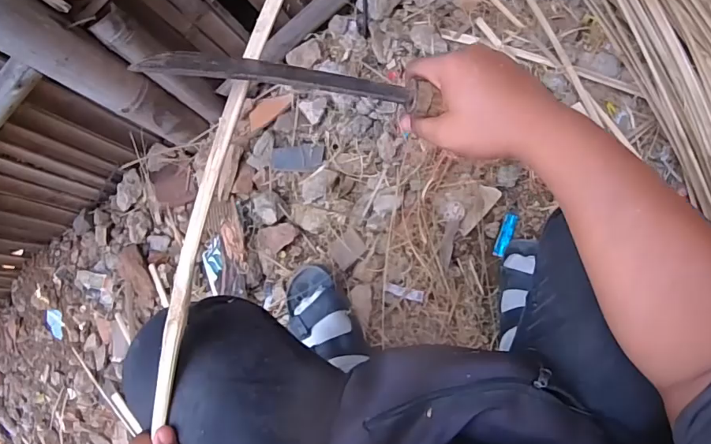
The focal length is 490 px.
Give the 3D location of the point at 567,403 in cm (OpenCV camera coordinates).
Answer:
(16.6, 14.4, 34.0)

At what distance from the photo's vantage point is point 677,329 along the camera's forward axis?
254 millimetres

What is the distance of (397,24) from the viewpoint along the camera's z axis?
801 millimetres

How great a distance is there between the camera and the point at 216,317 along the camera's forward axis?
0.41 metres

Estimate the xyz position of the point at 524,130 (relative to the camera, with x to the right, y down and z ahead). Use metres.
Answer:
(0.117, -0.066, 0.322)

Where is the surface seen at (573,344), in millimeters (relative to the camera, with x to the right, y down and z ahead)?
(180, 101, 365)

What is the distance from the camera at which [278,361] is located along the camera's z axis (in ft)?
1.38

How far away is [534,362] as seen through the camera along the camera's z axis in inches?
14.11

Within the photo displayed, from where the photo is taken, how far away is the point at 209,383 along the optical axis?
0.38 metres

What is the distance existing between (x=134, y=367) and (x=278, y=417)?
14.4 cm

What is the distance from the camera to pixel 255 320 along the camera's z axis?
0.43m

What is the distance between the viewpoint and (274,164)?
0.81 m

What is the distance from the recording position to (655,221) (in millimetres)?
261

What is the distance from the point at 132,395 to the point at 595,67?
809 mm
